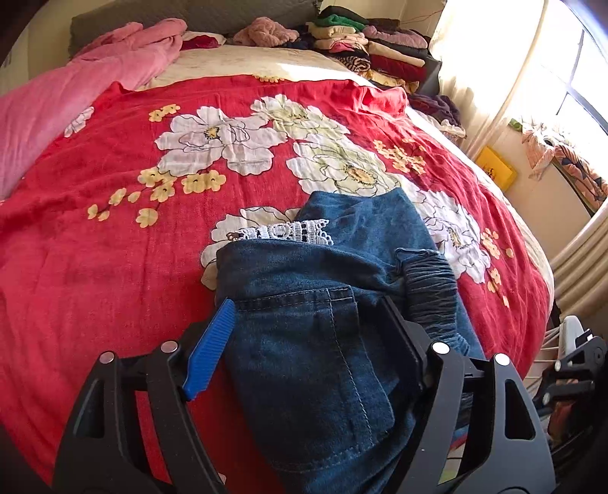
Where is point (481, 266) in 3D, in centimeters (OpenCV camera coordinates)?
(21.4, 2.9, 22.1)

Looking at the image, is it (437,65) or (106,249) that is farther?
(437,65)

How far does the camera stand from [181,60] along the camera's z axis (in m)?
0.693

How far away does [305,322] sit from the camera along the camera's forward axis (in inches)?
4.45

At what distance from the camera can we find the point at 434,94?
4.557 ft

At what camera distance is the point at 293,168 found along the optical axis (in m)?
0.243

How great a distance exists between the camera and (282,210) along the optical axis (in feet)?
0.678

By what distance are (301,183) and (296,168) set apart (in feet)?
0.077

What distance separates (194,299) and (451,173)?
1.317ft

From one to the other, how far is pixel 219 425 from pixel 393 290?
0.435 ft

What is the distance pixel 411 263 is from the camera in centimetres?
13.3

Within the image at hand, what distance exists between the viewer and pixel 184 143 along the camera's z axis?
0.235 metres

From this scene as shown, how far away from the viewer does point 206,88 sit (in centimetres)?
34.3

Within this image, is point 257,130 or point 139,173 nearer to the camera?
point 139,173

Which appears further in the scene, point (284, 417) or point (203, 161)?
point (203, 161)

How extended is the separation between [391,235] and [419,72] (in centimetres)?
191.6

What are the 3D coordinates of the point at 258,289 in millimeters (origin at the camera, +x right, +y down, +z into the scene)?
(-23, 24, 118)

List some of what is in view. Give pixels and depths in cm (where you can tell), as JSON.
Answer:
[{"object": "blue denim pants", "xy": [323, 304], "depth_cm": 11.7}, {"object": "pink quilt", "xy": [57, 99]}, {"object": "red floral bedspread", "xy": [114, 247], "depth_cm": 15.0}]
